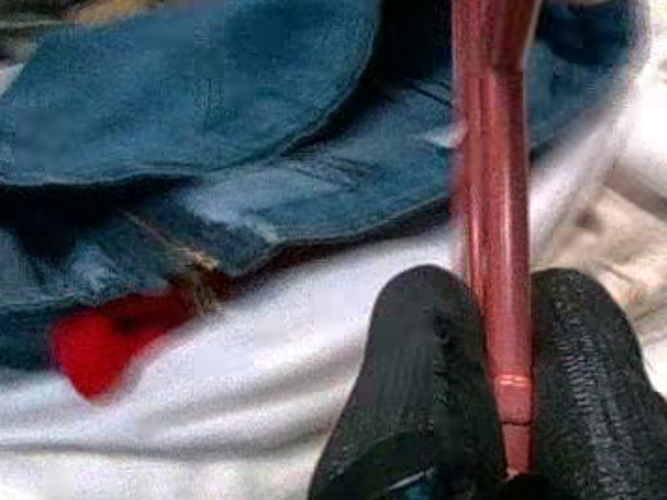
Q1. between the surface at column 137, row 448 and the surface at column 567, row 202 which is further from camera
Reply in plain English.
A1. Of the surface at column 137, row 448 and the surface at column 567, row 202, the camera is farther from the surface at column 567, row 202.

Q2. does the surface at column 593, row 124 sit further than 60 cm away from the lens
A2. no

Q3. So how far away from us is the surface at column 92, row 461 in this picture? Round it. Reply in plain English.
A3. Measured from the camera, the surface at column 92, row 461 is 22 cm away.

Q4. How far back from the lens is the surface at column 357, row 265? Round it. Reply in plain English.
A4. From where the picture was taken, the surface at column 357, row 265 is about 24 cm away.

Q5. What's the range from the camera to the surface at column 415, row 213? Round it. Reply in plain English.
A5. Measured from the camera, the surface at column 415, row 213 is 25 cm away.

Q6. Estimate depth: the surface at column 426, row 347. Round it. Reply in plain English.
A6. The surface at column 426, row 347 sits 7 cm from the camera.

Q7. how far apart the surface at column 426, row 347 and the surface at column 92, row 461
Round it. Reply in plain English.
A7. Taking depth into account, the surface at column 426, row 347 and the surface at column 92, row 461 are 17 cm apart.

